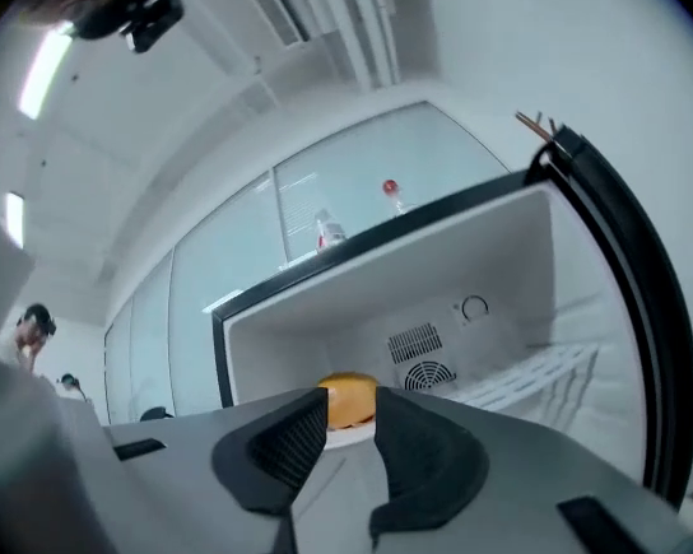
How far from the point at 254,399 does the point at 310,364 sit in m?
0.126

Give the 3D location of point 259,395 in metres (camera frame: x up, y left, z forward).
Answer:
(-0.130, 0.098, 0.181)

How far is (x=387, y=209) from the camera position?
2.477ft

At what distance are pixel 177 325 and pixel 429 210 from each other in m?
1.531

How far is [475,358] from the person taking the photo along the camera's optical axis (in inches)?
10.18

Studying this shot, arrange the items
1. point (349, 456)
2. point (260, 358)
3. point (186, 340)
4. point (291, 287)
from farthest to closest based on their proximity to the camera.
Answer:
point (186, 340) > point (349, 456) > point (260, 358) > point (291, 287)

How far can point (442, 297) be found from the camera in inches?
12.26

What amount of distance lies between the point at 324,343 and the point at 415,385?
18.5 centimetres

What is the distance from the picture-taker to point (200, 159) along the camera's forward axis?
5.499ft

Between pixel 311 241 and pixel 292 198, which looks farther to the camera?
pixel 292 198

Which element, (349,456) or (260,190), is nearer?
(349,456)

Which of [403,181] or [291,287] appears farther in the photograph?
[403,181]

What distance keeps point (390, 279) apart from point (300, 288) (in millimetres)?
93

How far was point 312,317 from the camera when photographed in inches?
9.46

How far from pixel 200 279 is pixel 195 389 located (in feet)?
2.160

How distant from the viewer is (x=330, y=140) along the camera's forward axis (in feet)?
3.431

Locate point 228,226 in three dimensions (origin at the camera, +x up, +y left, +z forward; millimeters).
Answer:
(332, 745, 1112)

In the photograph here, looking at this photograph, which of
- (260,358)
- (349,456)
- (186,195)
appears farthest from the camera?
(186,195)

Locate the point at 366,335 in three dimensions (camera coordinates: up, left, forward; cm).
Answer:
(-10.7, -3.6, 33.9)

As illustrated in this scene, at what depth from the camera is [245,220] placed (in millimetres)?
1059

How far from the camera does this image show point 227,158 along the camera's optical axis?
4.801ft

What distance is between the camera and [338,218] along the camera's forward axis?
0.822 metres

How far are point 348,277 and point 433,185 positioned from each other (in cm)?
76.2
